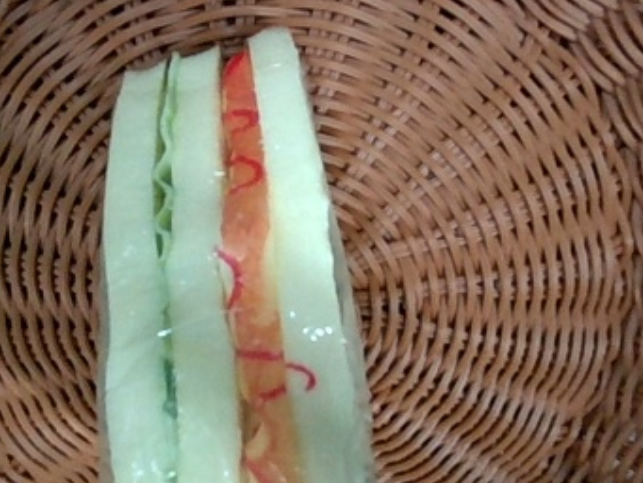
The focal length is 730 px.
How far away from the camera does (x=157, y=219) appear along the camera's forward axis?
15.9cm

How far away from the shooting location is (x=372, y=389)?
23.1 centimetres

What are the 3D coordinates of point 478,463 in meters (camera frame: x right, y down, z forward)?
(0.051, 0.072, 0.241)

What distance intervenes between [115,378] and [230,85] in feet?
0.239

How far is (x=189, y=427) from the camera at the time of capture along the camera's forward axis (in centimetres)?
13.9

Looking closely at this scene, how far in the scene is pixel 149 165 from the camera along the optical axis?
0.547 ft

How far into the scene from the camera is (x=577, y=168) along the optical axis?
21.2 centimetres

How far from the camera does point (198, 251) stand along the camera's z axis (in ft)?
0.502

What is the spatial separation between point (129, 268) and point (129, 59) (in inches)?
2.88

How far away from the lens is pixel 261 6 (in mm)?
198

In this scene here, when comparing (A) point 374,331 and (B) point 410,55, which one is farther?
(A) point 374,331

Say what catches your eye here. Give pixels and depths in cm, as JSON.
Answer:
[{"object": "sandwich", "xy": [242, 323], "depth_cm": 14.7}]

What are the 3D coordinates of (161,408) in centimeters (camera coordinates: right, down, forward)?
(-3.1, 3.2, 14.1)

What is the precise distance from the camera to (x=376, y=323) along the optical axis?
223 millimetres

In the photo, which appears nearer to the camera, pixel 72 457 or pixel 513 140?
pixel 513 140

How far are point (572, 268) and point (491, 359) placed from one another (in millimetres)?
37

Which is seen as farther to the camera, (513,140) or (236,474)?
(513,140)

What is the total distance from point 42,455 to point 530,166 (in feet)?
0.583
